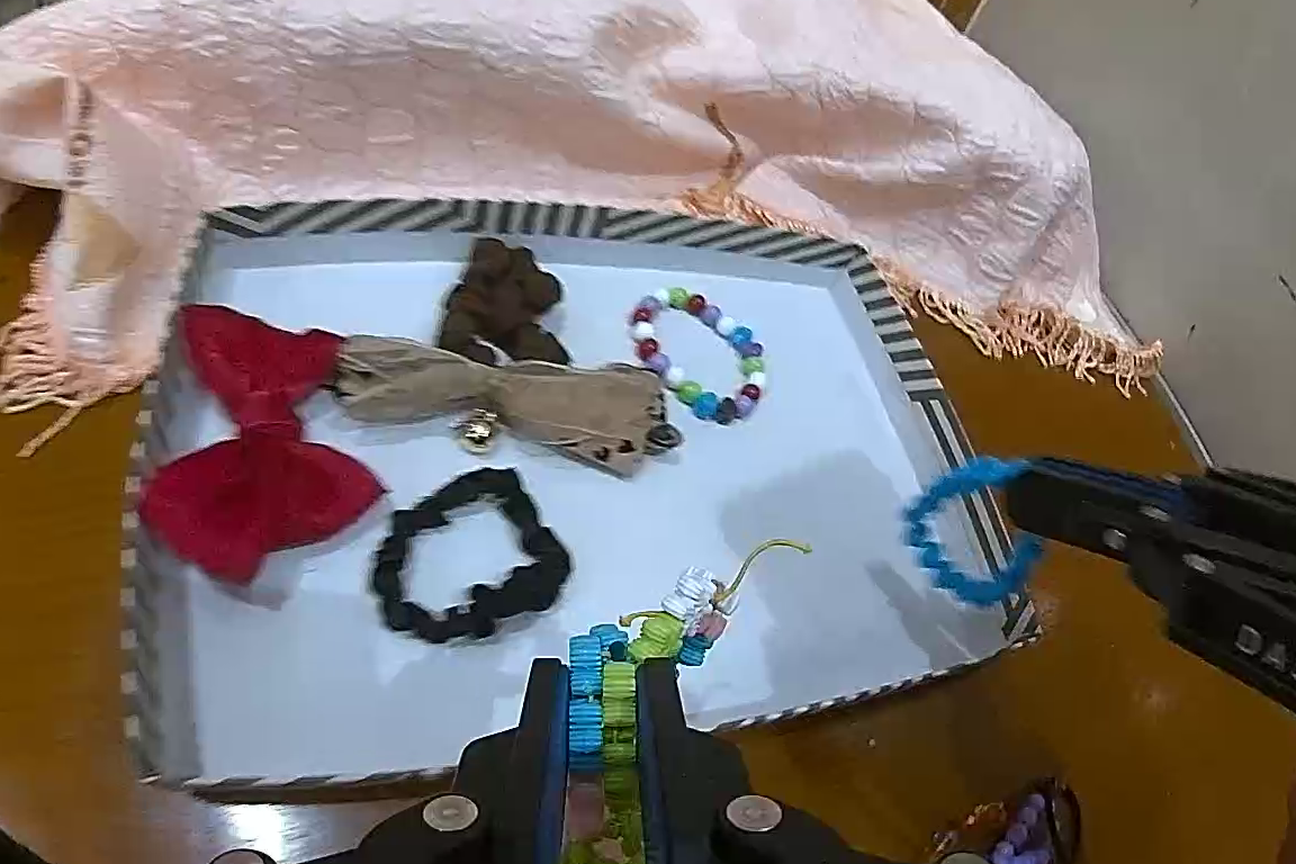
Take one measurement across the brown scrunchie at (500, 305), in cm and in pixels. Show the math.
Actual size ≈ 4.8 cm
Edge pixels: (446, 300), (560, 301)
Size in pixels = √((560 − 446)² + (301 − 300)²) = 114 px
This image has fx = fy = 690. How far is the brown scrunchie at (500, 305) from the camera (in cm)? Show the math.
Distance from the camera = focal length × actual size / size in pixels = 690 × 4.8 / 114 = 29.1 cm
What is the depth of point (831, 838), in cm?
7.3
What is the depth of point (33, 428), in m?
0.217
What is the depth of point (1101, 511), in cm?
14.9
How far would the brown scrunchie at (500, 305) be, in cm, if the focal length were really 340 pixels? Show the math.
Distance from the camera = focal length × actual size / size in pixels = 340 × 4.8 / 114 = 14.3 cm
